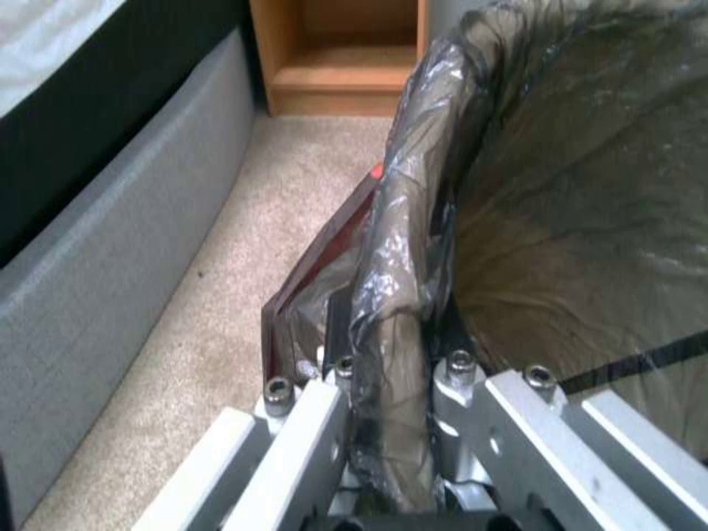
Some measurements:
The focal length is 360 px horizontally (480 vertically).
Would you say the spot at pixel (21,39) sits under 80 centimetres away from the camera? Yes or no? -> Yes.
Let me know the depth of the spot at pixel (226,347). Use centimetres. A rough figure will do. Don't use digits. -> Fifty-seven centimetres.
How far into the scene is the spot at pixel (276,145), counting from the camera in centimetres? A rough figure will do. Don't use digits. -> Ninety-one centimetres.
Please verify whether the lens is less than 30 centimetres from the spot at pixel (194,357). Yes or no? -> No.
Quick one: depth of the spot at pixel (177,252) in centimetres? A rough figure will do. Don't use digits. -> Sixty-four centimetres.
